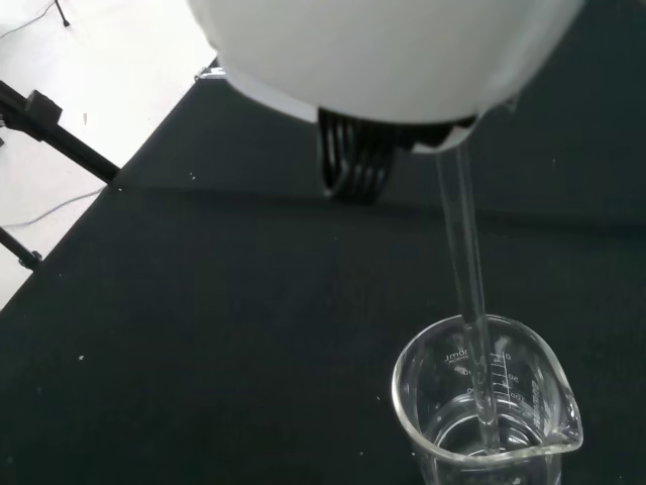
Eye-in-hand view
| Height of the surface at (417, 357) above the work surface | 9 centimeters |
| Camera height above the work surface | 32 centimeters |
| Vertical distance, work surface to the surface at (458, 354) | 7 centimeters |
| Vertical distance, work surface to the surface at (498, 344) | 8 centimeters |
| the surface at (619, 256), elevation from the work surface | 0 centimeters |
